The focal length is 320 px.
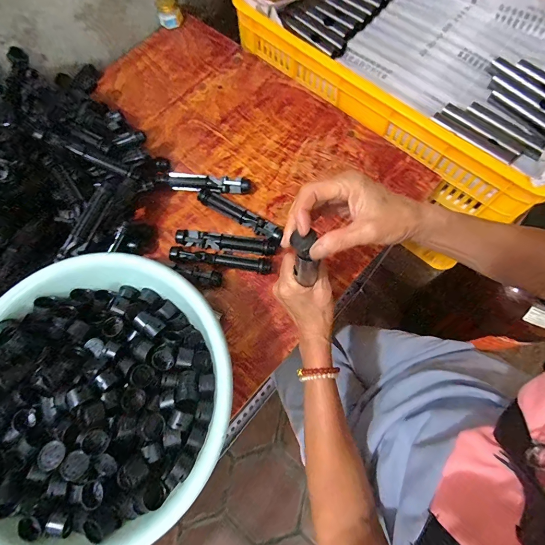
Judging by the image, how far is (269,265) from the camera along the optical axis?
0.450 metres

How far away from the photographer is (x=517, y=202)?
18.07 inches

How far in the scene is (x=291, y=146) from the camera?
0.533 m

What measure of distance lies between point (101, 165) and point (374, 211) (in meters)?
0.397

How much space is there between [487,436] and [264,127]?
20.09 inches

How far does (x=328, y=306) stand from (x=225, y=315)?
14.9cm

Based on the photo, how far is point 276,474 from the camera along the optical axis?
95.6cm

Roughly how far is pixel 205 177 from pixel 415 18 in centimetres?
54.7

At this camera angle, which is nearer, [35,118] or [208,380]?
[208,380]

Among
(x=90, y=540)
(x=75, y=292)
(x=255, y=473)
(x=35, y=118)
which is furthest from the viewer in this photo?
(x=255, y=473)

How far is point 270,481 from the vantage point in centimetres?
94.2

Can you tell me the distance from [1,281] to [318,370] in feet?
1.306

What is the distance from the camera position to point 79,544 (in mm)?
300

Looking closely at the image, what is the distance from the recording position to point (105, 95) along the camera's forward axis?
23.54 inches

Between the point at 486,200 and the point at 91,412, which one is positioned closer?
the point at 91,412

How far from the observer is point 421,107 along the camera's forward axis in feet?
1.884

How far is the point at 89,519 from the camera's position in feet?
1.014

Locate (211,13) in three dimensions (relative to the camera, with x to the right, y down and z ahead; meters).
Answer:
(-0.143, -0.603, 0.750)

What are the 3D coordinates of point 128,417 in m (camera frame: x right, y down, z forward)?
(-0.153, 0.154, 0.341)

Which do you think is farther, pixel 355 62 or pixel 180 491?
pixel 355 62

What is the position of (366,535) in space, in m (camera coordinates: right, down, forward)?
(0.090, 0.251, 0.307)

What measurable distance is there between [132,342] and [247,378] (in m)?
0.152

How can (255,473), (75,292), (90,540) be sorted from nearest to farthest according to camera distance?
(90,540) → (75,292) → (255,473)
